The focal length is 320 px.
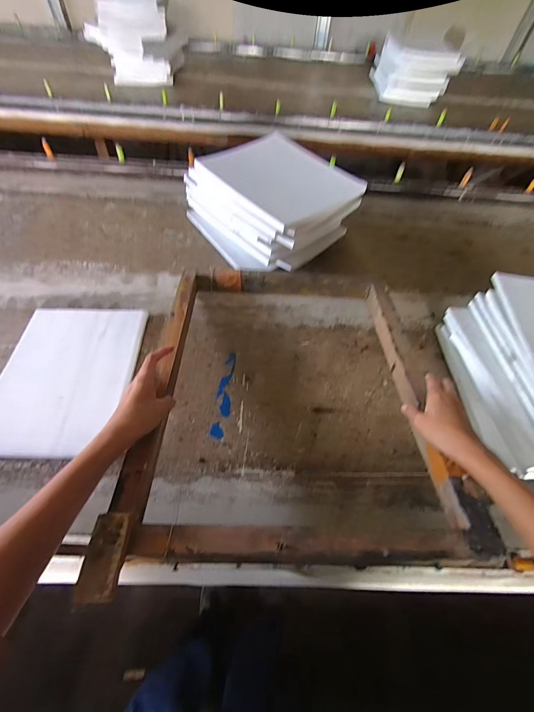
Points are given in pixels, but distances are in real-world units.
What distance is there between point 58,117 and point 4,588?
1393 millimetres

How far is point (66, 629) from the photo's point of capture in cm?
94.0

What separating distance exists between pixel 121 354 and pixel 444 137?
1.283 metres

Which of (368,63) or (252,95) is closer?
(252,95)

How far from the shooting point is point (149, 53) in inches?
47.20

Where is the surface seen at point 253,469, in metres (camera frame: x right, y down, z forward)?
(-0.019, 0.165, 0.463)

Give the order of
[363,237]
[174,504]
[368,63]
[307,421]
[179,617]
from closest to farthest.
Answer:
[174,504]
[307,421]
[363,237]
[179,617]
[368,63]

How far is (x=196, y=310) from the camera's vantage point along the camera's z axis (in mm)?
622

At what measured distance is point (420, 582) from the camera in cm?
40.0

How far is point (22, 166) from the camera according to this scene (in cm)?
85.7

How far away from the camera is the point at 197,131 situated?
3.659 ft

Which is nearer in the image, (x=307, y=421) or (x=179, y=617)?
(x=307, y=421)

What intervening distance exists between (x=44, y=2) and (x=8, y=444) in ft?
7.940

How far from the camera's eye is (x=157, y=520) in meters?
0.418

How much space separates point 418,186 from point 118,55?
1.207m

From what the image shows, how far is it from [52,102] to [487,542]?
1.611 metres

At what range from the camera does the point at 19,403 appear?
489mm

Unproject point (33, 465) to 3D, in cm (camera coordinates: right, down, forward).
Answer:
(-32.8, 15.4, 44.8)

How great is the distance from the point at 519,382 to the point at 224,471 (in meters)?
0.442

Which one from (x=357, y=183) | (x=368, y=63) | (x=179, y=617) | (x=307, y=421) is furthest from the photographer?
(x=368, y=63)

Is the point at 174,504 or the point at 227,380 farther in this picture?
the point at 227,380

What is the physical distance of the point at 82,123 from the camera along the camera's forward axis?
1130 mm

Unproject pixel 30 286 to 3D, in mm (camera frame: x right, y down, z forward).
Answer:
(-472, -139, 637)
